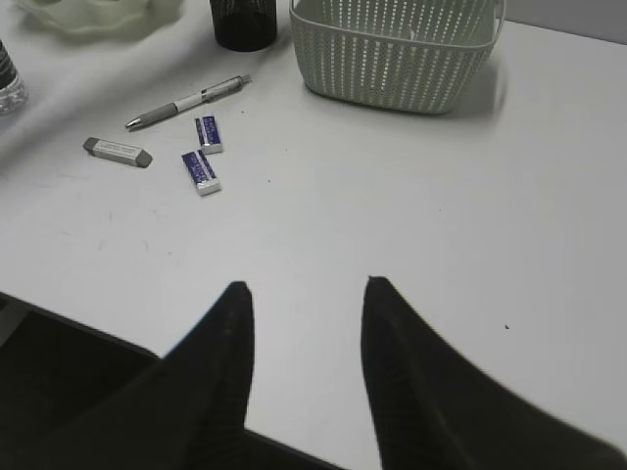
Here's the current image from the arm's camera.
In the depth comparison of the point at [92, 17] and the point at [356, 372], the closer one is the point at [356, 372].
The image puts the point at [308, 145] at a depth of 0.483 m.
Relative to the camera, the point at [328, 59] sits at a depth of 0.482 m.
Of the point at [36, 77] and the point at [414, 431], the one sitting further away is the point at [36, 77].
